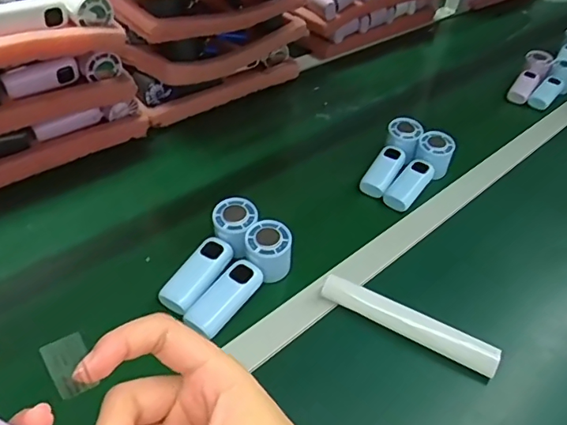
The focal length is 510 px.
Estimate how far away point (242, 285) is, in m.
0.559
